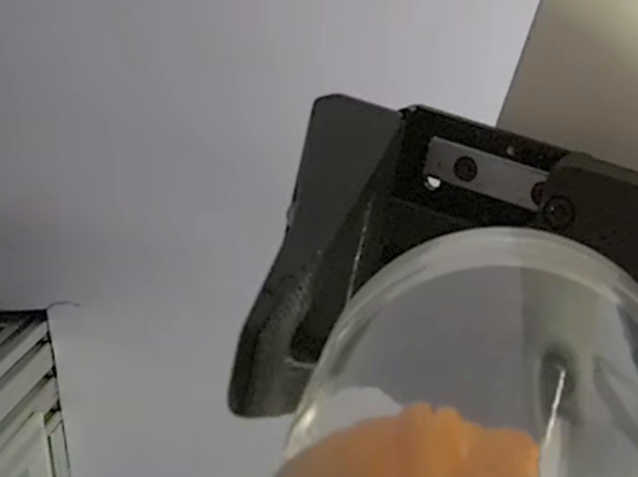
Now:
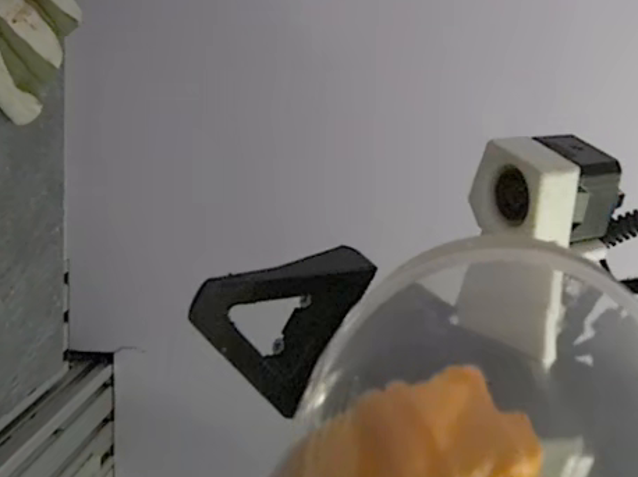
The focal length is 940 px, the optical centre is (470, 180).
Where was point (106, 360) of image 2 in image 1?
[40, 318]
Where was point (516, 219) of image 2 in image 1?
moved
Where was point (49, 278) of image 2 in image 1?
out of view
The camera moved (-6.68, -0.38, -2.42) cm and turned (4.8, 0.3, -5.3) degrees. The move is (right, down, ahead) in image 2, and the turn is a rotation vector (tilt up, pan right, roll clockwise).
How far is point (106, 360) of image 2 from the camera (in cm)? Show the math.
Same point in image 1: (40, 318)
Lens distortion: small, but non-square pixels can throw off triangulation
Depth ≈ 79.0 cm
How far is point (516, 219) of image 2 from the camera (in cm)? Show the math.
Same point in image 1: it moved, so can't triangulate
Depth ≈ 31.8 cm
